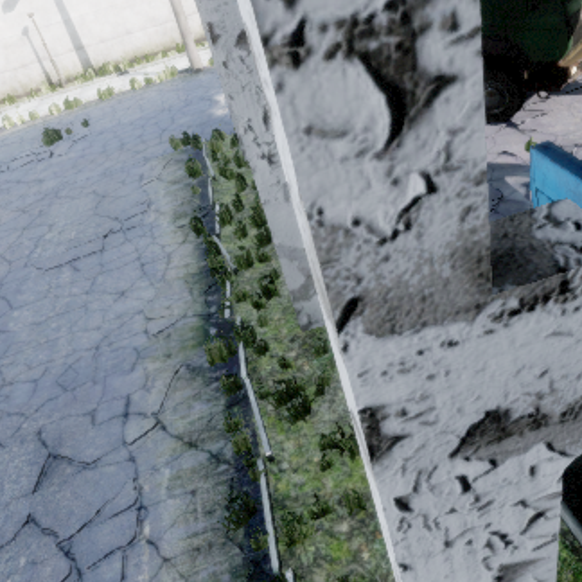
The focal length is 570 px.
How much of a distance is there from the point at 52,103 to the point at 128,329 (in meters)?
17.3

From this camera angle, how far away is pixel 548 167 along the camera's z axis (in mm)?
5035

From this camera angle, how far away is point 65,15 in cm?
2665

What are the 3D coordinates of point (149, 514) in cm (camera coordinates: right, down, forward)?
(-173, 275, 705)

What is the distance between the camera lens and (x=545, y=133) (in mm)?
12351

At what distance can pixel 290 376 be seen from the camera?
8.37 metres

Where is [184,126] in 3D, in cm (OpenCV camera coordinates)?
(-344, -529, 1865)

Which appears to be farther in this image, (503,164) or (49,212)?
(49,212)

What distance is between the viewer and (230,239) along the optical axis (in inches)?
473

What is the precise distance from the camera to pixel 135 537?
22.4 feet

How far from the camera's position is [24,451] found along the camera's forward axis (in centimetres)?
833

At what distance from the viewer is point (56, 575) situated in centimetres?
655

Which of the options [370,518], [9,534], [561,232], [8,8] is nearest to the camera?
[561,232]

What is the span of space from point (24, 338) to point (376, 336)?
10.9 metres

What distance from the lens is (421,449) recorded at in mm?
1656

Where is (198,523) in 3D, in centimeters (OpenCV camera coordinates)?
(-109, 276, 678)

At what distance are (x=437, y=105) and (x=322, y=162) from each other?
9.5 inches

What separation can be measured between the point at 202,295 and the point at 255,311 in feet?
4.24

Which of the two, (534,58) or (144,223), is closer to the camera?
(534,58)

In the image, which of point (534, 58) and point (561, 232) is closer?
point (561, 232)

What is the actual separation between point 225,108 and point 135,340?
37.5 feet

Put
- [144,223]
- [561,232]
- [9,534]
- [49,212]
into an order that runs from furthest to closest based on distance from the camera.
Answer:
[49,212] → [144,223] → [9,534] → [561,232]

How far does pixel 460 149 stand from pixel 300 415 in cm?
668
